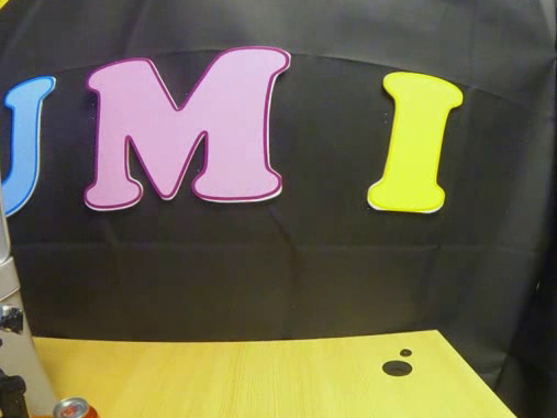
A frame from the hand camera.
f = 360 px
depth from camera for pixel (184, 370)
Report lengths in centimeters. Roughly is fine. 56 centimeters, roughly.
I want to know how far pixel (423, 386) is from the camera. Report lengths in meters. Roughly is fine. It's roughly 0.47 meters from the lens.
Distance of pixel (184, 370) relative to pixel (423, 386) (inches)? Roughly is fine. 17 inches or so.
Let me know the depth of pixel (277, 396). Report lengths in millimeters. That's 478 millimeters.
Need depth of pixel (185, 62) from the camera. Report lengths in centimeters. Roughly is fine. Estimated at 55 centimeters.
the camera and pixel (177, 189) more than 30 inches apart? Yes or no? no
